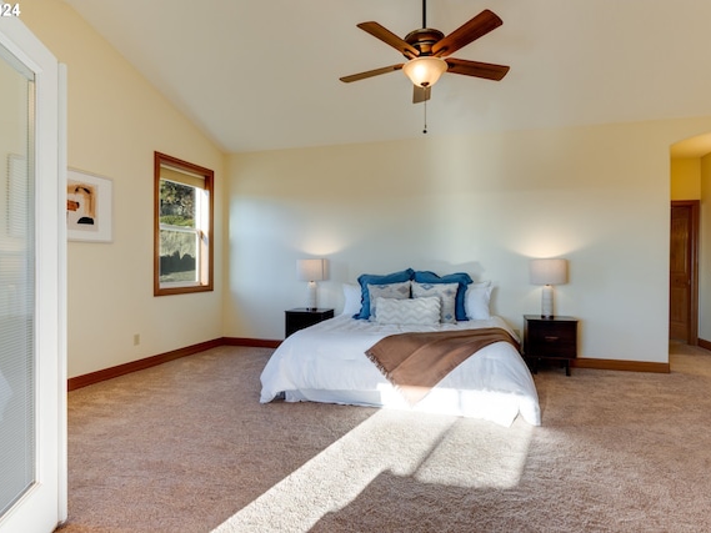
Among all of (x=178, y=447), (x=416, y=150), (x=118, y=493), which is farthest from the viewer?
(x=416, y=150)

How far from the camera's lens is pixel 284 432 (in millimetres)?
2685

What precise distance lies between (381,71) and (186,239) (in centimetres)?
350

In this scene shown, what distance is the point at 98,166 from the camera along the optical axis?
3.87 m

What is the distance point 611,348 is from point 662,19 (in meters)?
3.09

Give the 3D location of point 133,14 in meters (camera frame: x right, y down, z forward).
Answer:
(-1.99, -2.26, 3.64)

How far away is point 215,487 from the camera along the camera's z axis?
2.04m

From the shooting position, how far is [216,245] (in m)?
5.50

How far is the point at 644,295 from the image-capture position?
4.20m

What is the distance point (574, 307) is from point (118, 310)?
4.80 meters

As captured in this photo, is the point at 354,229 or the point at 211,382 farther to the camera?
the point at 354,229

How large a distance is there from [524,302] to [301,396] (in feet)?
8.98

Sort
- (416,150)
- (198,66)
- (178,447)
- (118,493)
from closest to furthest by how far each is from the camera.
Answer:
(118,493), (178,447), (198,66), (416,150)

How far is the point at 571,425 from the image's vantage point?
276cm

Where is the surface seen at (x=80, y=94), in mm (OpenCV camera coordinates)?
(-2475, -1556, 3677)

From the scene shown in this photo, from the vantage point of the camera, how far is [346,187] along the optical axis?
5151 millimetres

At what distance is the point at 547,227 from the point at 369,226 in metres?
2.07

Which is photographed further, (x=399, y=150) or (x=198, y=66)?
(x=399, y=150)

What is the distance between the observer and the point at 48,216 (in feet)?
5.39

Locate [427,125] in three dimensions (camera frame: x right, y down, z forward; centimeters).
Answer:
(84, -164, 465)

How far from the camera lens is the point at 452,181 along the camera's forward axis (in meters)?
4.77

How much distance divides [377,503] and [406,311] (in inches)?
85.5

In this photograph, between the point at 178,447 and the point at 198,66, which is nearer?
the point at 178,447
